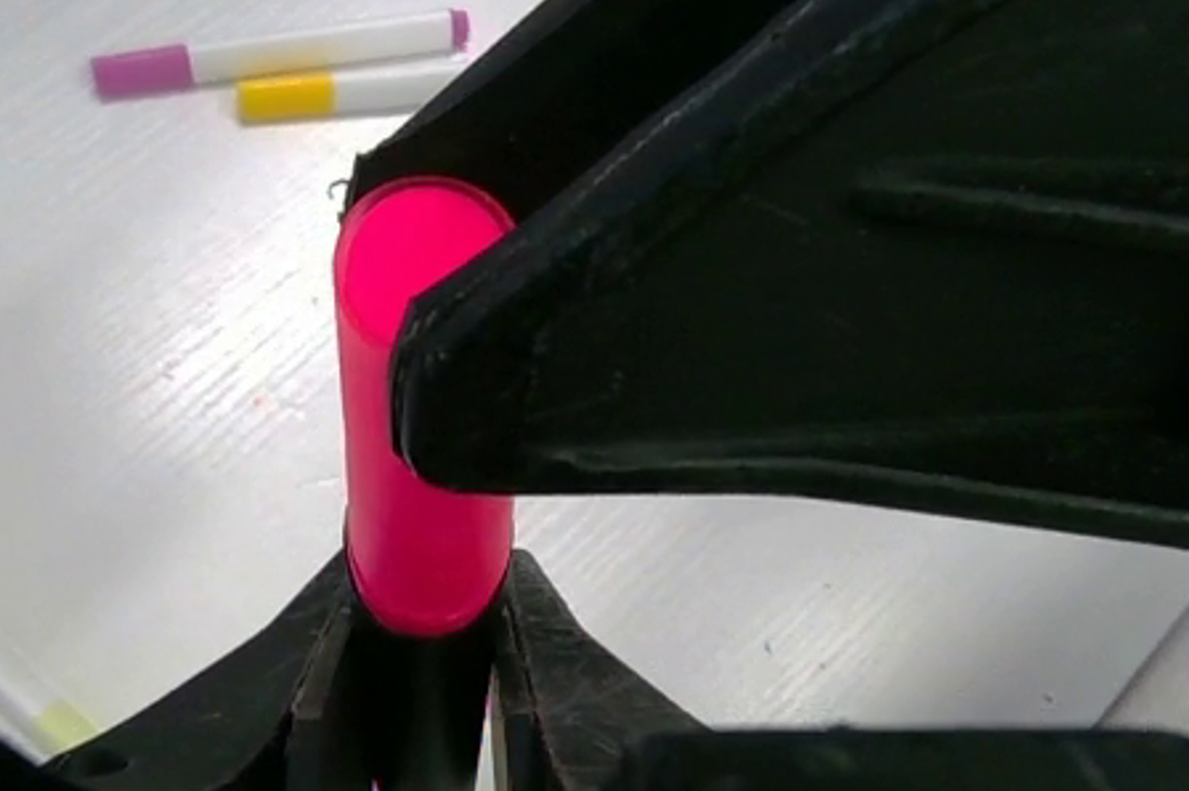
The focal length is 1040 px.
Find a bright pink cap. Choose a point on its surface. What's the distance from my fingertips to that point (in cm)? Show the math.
Where the fingertips would meet: pixel (434, 563), depth ≈ 14.9 cm
Bright pink cap: pixel (157, 70), depth ≈ 32.5 cm
Ahead = object depth − fingertip depth = 32.5 − 14.9 = 17.6 cm
Right of the fingertips ≈ -9.4 cm
Down from the fingertips ≈ -13.6 cm
Total distance = √(ahead² + right² + down²) = √(17.6² + (-9.4)² + (-13.6)²) = 24.1 cm
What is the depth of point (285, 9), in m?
0.343
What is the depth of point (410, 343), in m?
0.089
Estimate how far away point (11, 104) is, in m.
0.323
